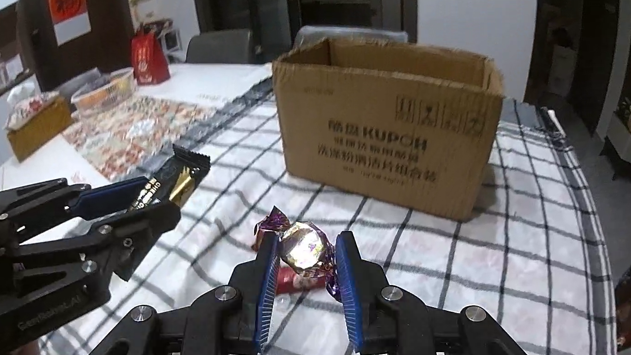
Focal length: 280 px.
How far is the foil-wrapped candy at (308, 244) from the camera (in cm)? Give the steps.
Real size ≈ 2.1 cm
Opposite edges: (293, 269), (318, 228)
Size in the image = √((318 - 293)² + (269 - 228)²) = 48 px
Distance from the camera = focal length × real size / size in the image = 280 × 2.1 / 48 = 12.2 cm
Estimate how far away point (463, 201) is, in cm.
25.7
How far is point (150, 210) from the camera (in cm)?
13.2
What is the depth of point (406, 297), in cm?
7.6
